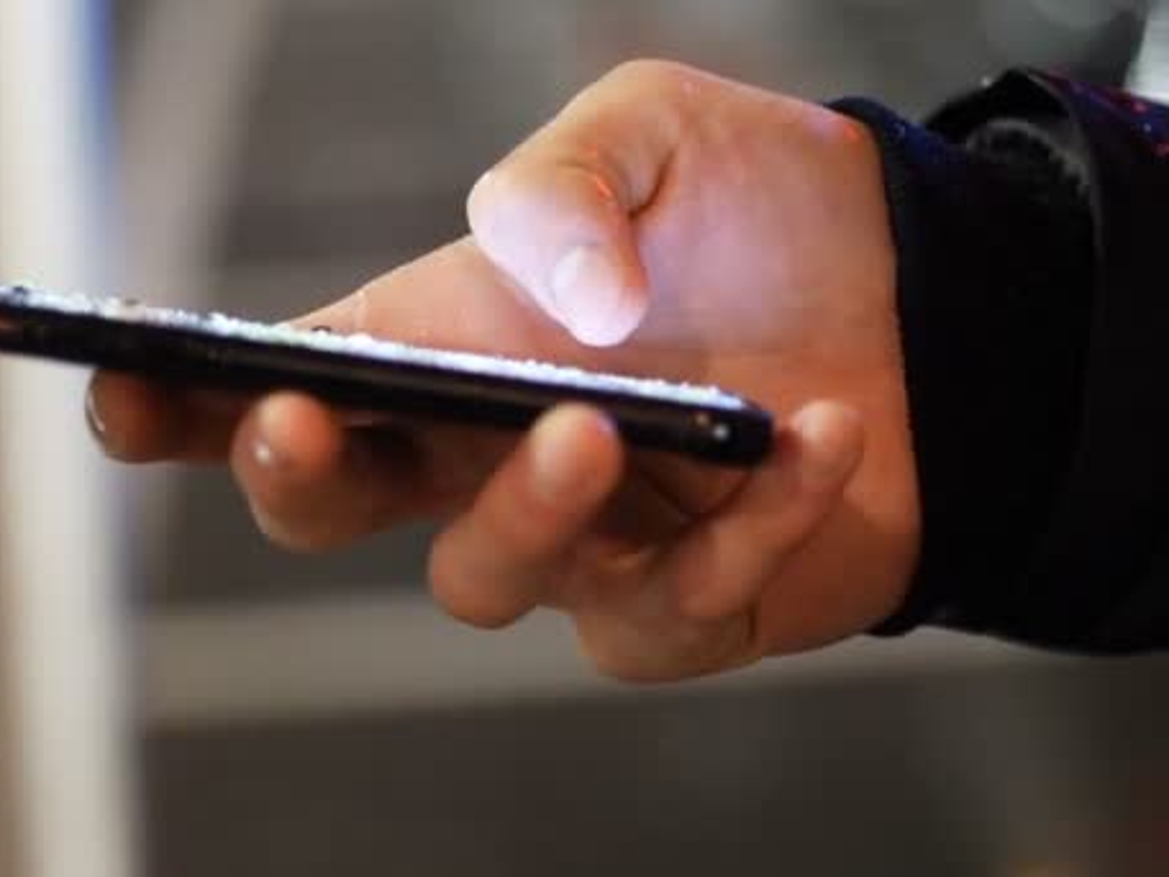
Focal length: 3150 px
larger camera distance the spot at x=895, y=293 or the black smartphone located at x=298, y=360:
The spot at x=895, y=293
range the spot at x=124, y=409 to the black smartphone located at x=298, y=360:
1.3 inches
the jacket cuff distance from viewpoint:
22.1 inches
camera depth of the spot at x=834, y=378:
22.6 inches
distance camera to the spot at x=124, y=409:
18.5 inches
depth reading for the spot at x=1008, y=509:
22.0 inches
